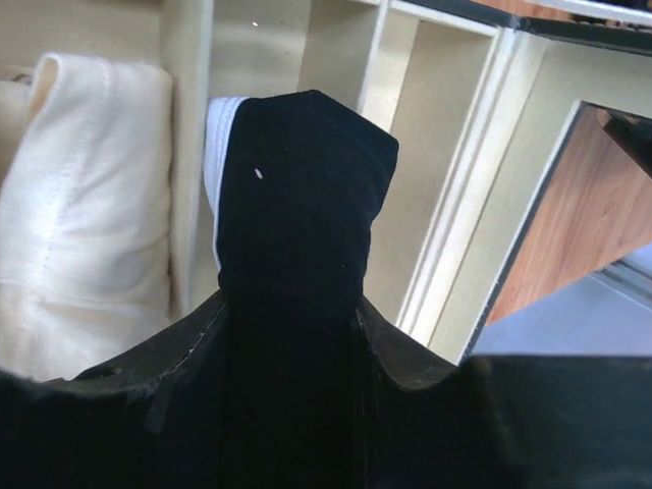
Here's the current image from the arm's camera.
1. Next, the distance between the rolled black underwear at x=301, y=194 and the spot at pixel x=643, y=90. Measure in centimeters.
The rolled black underwear at x=301, y=194 and the spot at pixel x=643, y=90 are 13.4 centimetres apart.
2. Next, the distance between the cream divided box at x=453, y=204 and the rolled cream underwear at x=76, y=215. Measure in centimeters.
The cream divided box at x=453, y=204 and the rolled cream underwear at x=76, y=215 are 15.8 centimetres apart.
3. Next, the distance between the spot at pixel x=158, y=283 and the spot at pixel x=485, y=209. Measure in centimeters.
The spot at pixel x=158, y=283 and the spot at pixel x=485, y=209 are 15.9 centimetres apart.
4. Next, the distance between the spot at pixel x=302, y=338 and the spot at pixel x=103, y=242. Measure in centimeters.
The spot at pixel x=302, y=338 and the spot at pixel x=103, y=242 are 6.4 centimetres apart.
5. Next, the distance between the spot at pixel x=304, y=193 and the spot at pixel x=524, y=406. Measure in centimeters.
The spot at pixel x=304, y=193 and the spot at pixel x=524, y=406 are 9.1 centimetres apart.
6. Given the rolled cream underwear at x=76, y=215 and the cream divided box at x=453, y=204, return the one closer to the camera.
Of the rolled cream underwear at x=76, y=215 and the cream divided box at x=453, y=204, the camera is closer to the rolled cream underwear.
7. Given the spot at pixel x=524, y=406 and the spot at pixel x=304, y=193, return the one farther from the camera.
Of the pair the spot at pixel x=524, y=406 and the spot at pixel x=304, y=193, the one farther out is the spot at pixel x=304, y=193.
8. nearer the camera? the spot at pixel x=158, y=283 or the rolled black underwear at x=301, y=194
In the comparison between the spot at pixel x=158, y=283 and the rolled black underwear at x=301, y=194, the closer to the camera is the rolled black underwear at x=301, y=194.
